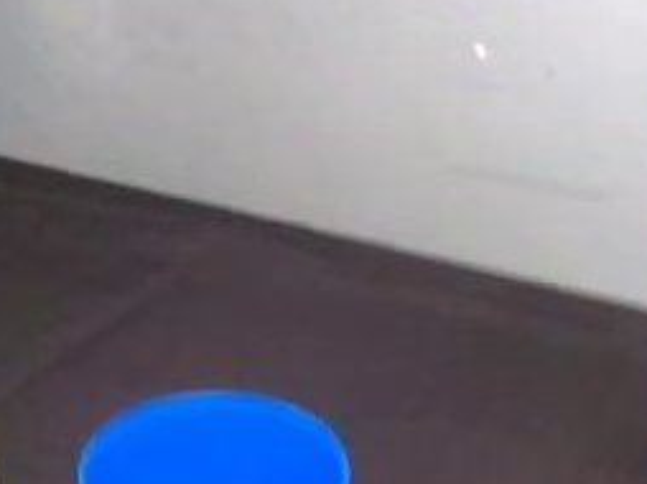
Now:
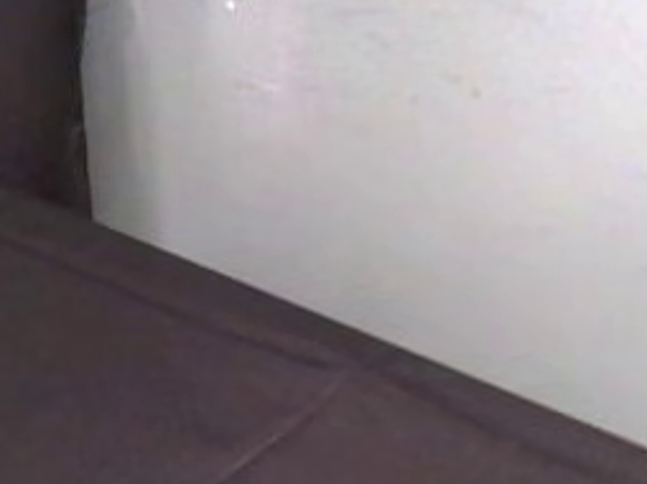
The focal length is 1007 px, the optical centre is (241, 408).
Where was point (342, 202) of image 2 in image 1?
[175, 139]
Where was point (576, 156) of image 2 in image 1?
[386, 68]
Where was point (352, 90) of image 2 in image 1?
[176, 28]
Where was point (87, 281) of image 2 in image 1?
out of view
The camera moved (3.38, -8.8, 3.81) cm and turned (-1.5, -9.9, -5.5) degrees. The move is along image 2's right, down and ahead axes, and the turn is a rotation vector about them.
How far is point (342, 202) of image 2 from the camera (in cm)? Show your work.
Same point in image 1: (175, 139)
Lens distortion: small
With the camera's turn undone = (175, 139) rotated by (1.5, 9.9, 5.5) degrees = (377, 112)
Parallax in y = 112 - 202 = -90 px
Pixels from centre = 112 - 408 = -296 px
Depth = (focal length * move down - pixels from centre * move ahead) / parallax = (1007 * (-8.8) - (-296) * 3.81) / (-90) = (-8861.6 - (-1127.76)) / (-90) = -7733.84 / (-90) = 85.9 cm
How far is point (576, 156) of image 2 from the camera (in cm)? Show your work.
Same point in image 1: (386, 68)
Lens distortion: small
With the camera's turn undone = (386, 68) rotated by (1.5, 9.9, 5.5) degrees = (608, 47)
Parallax in y = 47 - 156 = -109 px
Pixels from centre = 47 - 408 = -361 px
Depth = (focal length * move down - pixels from centre * move ahead) / parallax = (1007 * (-8.8) - (-361) * 3.81) / (-109) = (-8861.6 - (-1375.41)) / (-109) = -7486.19 / (-109) = 68.7 cm
